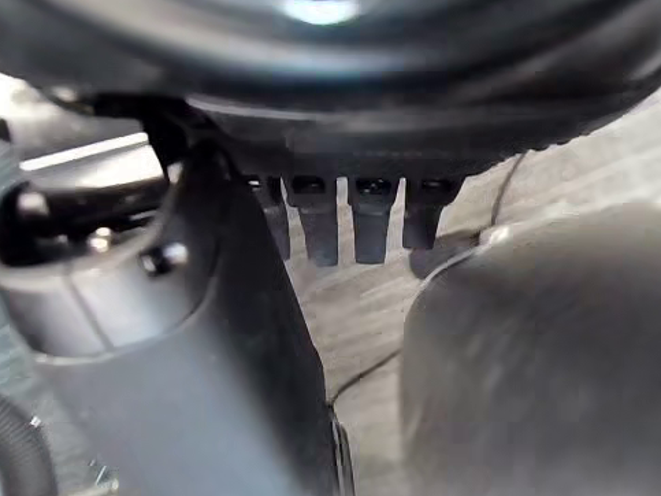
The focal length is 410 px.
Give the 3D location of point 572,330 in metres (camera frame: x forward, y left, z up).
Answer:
(0.094, -0.057, -0.020)

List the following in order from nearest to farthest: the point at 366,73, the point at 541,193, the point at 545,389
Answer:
1. the point at 366,73
2. the point at 545,389
3. the point at 541,193

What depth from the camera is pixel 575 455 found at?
62 millimetres

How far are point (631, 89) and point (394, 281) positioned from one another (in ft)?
2.10

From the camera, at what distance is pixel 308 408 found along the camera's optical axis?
0.237ft

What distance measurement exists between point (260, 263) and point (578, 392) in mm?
70

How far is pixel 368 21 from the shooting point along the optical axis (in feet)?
0.14

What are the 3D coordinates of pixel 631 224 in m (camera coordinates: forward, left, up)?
(0.114, -0.087, 0.007)

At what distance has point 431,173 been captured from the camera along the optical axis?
88 mm

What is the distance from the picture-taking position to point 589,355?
87 mm

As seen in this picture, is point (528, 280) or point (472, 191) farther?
point (472, 191)

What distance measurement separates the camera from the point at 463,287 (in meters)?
0.14

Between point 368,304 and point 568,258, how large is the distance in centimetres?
60.2

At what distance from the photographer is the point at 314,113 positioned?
0.05m

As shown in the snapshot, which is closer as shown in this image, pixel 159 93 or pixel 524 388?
pixel 159 93

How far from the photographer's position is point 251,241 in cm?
6.4

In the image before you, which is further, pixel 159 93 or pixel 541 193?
pixel 541 193

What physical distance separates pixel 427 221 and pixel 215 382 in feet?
0.32

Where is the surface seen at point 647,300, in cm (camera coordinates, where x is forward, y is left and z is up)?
(8.8, -7.1, -1.2)

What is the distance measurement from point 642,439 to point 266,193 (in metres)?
0.09

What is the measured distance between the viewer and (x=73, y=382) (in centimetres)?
5.0

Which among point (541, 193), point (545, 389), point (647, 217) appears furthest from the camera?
point (541, 193)
